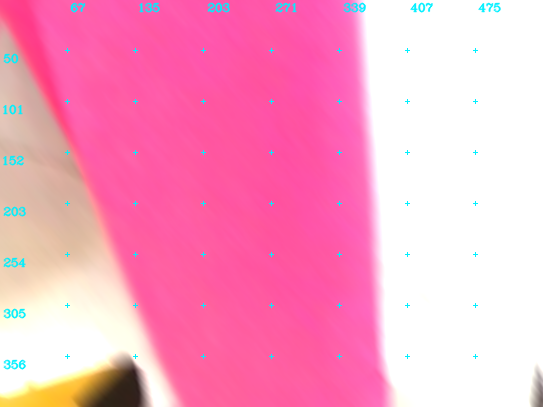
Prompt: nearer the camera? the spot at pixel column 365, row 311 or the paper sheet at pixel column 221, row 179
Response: the paper sheet at pixel column 221, row 179

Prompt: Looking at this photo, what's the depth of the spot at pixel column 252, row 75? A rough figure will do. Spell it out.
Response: twelve centimetres

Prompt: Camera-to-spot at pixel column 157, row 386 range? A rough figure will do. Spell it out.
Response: thirteen centimetres

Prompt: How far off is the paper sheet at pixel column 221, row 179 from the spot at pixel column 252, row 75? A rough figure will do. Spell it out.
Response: two centimetres

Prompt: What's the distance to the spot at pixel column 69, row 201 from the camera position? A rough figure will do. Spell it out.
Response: twelve centimetres

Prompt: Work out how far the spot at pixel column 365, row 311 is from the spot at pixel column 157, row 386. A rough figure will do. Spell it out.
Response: five centimetres

